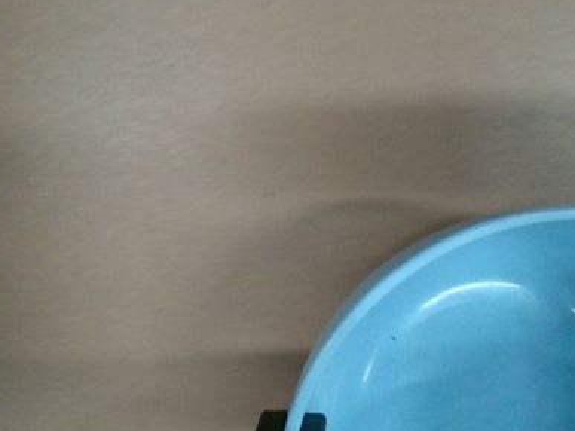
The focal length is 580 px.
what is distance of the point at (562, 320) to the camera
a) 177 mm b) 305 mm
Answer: a) 177 mm
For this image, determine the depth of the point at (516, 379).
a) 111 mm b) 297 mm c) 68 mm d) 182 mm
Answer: d) 182 mm
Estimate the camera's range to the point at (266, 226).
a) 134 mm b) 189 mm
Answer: b) 189 mm
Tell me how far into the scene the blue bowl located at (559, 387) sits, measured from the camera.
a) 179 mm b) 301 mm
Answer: a) 179 mm
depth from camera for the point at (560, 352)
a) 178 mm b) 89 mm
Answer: a) 178 mm
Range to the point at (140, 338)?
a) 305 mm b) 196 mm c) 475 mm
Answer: b) 196 mm
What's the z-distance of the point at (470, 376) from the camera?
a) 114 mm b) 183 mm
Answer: b) 183 mm
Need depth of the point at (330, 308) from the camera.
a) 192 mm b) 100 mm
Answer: a) 192 mm
